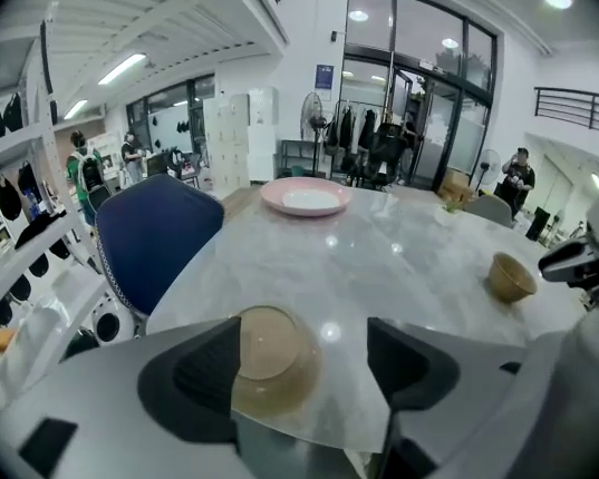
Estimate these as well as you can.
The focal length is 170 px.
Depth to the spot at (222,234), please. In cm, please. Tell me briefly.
33 centimeters, roughly.

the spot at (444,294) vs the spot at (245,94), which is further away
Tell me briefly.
Looks like the spot at (245,94).

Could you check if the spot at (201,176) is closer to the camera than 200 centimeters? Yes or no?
No.

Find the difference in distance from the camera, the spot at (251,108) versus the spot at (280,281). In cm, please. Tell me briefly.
About 219 centimeters.

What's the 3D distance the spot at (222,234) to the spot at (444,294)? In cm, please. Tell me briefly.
Just about 43 centimeters.

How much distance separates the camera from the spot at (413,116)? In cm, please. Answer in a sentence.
It's roughly 255 centimeters from the lens.

